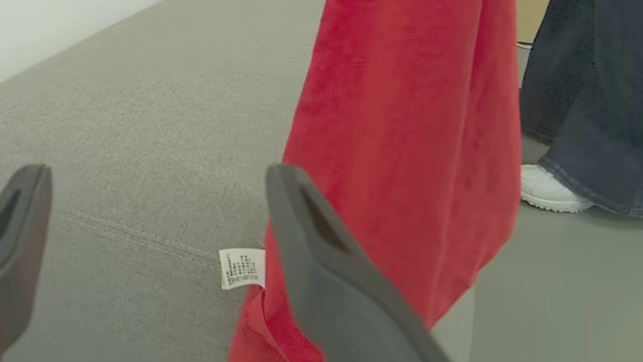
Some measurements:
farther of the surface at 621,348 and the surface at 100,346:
the surface at 621,348
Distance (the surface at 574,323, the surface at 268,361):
25.5 inches
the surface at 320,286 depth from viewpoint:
3.5 inches
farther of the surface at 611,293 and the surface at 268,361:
the surface at 611,293
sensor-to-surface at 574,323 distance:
35.1 inches
